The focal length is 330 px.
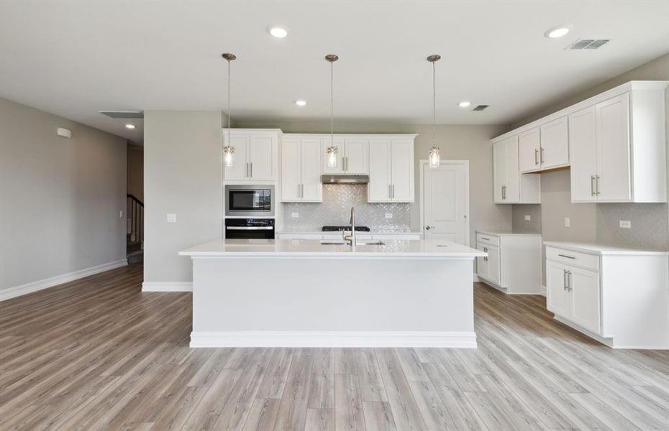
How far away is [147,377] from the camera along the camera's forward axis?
2.47 metres

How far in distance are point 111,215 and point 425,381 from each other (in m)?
6.94

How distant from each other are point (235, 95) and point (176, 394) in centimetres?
351

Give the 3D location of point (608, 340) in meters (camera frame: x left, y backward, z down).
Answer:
(-2.54, -3.04, 1.16)

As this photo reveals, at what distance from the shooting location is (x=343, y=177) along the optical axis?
17.3 feet

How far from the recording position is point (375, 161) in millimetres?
5340

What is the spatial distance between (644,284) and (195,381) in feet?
12.9

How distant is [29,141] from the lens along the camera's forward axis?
16.1 ft

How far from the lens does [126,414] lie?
2033 millimetres

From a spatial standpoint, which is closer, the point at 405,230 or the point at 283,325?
the point at 283,325

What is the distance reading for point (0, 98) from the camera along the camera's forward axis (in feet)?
14.5

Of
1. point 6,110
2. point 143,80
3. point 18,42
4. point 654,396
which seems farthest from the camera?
point 6,110

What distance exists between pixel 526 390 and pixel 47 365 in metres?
3.71

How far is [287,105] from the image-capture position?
476 cm

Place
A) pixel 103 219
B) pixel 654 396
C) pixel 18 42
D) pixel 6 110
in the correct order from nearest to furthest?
pixel 654 396 → pixel 18 42 → pixel 6 110 → pixel 103 219

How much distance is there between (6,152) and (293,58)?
4.40m

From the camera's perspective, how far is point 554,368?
2.62 meters

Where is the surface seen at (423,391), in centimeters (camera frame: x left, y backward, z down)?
(-62, -228, 123)

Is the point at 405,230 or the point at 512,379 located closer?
the point at 512,379

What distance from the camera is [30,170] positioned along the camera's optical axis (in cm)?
493

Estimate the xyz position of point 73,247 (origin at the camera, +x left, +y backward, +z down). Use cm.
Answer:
(461, -579, 57)

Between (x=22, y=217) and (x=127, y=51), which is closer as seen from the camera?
(x=127, y=51)

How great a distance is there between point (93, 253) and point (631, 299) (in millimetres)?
8009
